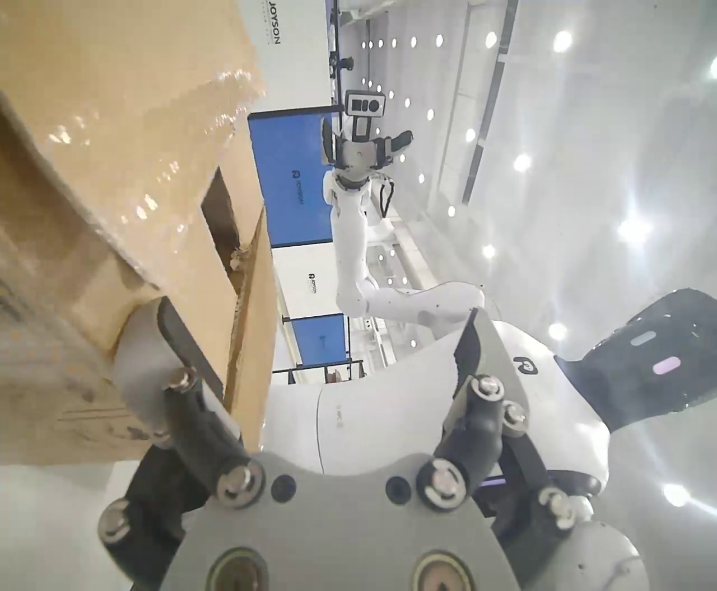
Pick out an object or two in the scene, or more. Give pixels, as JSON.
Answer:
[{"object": "box", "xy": [112, 168]}]

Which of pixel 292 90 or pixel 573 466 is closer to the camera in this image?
pixel 573 466

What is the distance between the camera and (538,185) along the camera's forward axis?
4.324 metres

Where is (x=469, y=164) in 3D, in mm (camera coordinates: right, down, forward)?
(2647, -2848, 5508)

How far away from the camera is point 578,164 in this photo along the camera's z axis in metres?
3.718

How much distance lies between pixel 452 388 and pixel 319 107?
9.531 feet

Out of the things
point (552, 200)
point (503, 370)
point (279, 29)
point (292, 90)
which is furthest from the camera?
point (552, 200)

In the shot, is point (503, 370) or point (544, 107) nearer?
point (503, 370)

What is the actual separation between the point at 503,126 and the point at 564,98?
1060mm

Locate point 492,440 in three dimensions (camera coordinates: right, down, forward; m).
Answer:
(0.040, 0.038, 0.070)

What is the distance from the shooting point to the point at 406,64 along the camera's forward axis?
629.1cm

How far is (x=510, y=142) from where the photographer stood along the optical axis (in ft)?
14.995

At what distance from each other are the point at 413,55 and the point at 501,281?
5623 millimetres

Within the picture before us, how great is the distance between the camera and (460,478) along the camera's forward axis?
0.187 ft

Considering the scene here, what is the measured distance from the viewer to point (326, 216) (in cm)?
338.2

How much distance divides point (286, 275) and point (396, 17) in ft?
23.002

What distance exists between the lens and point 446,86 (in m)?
5.466

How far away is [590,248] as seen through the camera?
152.56 inches
